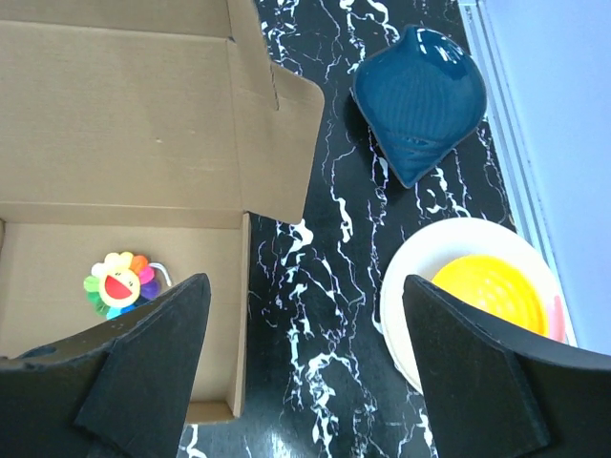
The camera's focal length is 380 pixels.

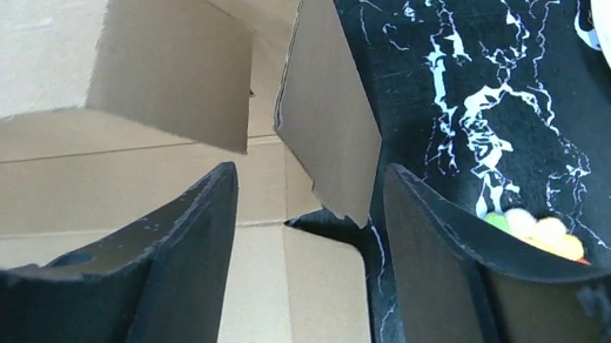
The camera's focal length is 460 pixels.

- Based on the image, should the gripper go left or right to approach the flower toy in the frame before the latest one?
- Left.
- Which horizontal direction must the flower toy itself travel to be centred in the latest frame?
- Left.
